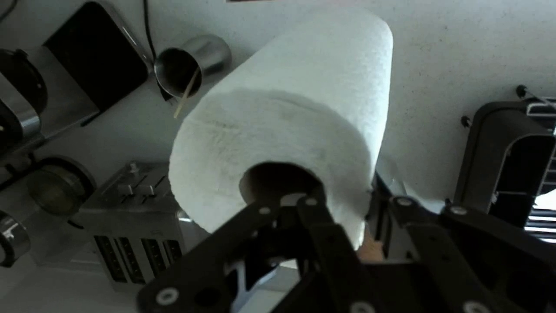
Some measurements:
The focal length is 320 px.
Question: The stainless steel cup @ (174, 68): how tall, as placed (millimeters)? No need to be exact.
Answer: 149 mm.

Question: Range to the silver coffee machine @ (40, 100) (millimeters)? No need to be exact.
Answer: 478 mm.

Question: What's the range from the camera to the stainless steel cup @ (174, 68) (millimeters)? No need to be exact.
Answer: 545 mm.

